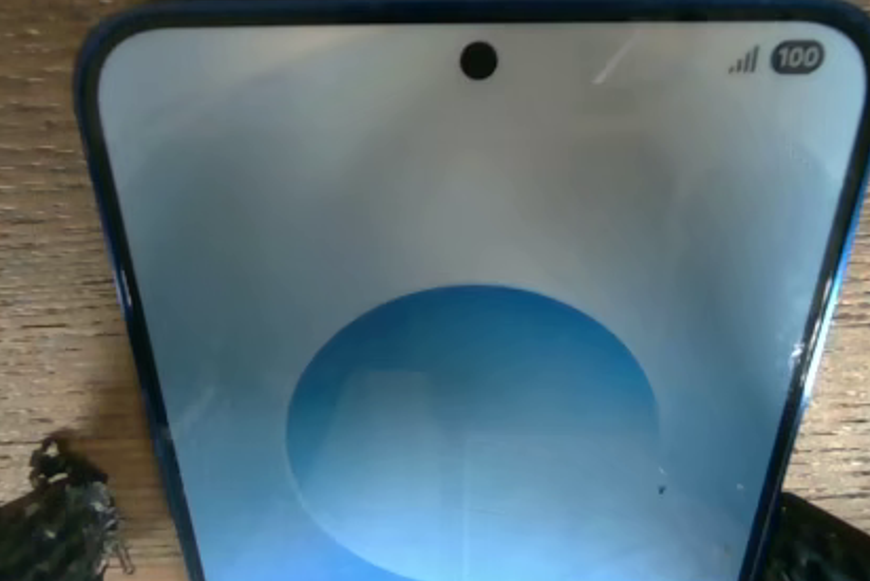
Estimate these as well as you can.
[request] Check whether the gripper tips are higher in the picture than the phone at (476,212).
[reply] no
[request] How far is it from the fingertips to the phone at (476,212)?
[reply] 0.049 meters
